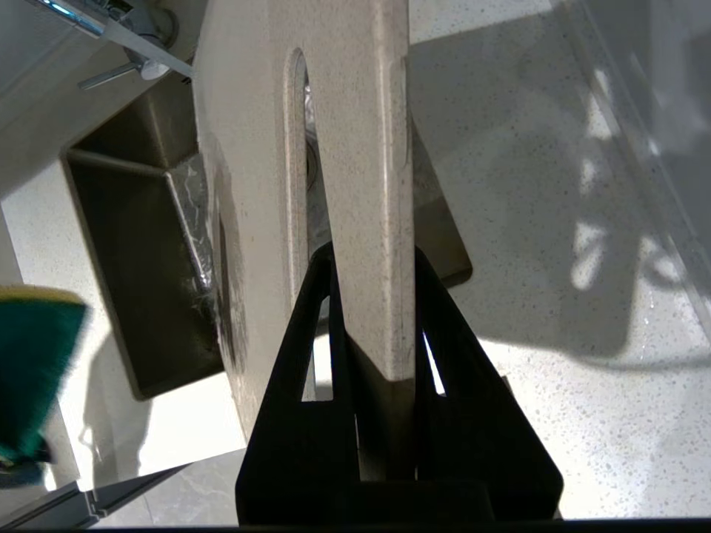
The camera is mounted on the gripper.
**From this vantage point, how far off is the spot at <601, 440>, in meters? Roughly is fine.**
0.46 meters

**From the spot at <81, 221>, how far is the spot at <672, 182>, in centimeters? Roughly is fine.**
77 centimeters

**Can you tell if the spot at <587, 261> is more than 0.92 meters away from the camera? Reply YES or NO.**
NO

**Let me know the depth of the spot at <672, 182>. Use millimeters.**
428 millimeters

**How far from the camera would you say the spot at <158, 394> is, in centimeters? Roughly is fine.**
65 centimeters

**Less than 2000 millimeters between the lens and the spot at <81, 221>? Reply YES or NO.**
YES

